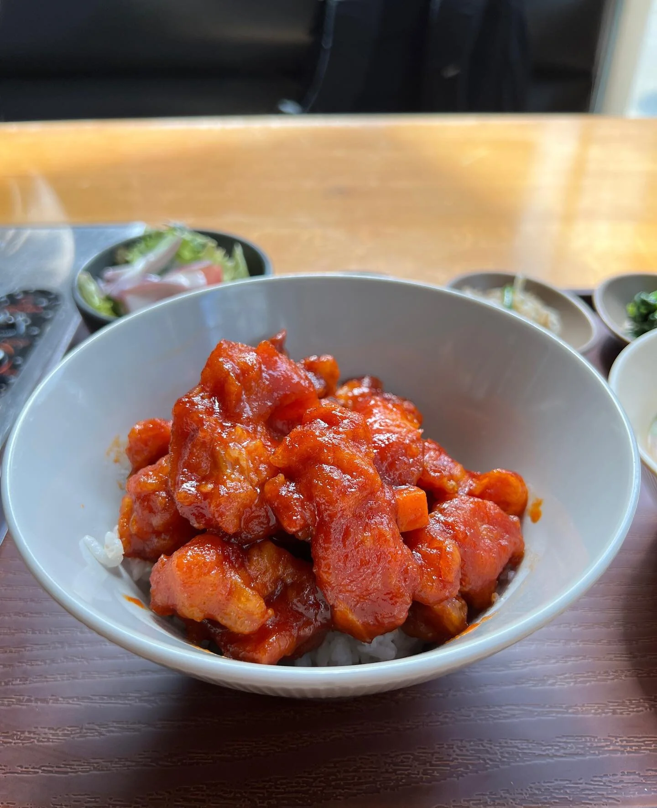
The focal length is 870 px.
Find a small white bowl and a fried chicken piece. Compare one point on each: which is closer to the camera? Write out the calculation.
Small white bowl: pixel (549, 295), depth ≈ 44.7 cm
Fried chicken piece: pixel (346, 519), depth ≈ 26.1 cm
Comparison: 26.1 < 44.7
Closer: fried chicken piece
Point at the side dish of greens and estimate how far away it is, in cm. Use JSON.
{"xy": [160, 270], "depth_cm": 46.3}
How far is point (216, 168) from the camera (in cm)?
59.7
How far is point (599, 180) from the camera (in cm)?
58.3
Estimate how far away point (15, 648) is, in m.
0.29
